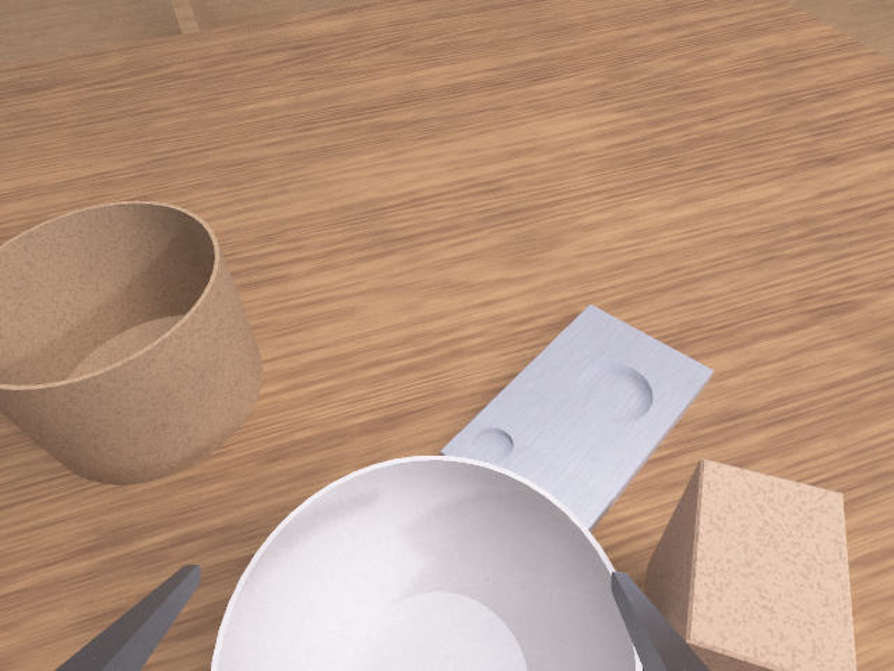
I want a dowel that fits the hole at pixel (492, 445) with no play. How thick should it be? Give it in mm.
16

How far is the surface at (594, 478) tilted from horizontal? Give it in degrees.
0

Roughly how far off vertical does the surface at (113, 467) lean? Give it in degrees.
3

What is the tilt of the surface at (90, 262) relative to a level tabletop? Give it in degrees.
88

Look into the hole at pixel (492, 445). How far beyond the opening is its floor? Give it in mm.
4

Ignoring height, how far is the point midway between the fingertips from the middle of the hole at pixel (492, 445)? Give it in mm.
82

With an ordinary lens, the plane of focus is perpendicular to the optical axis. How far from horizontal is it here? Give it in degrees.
41

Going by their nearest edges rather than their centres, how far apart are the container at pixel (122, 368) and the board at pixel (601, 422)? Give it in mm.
88

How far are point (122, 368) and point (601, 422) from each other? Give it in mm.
177

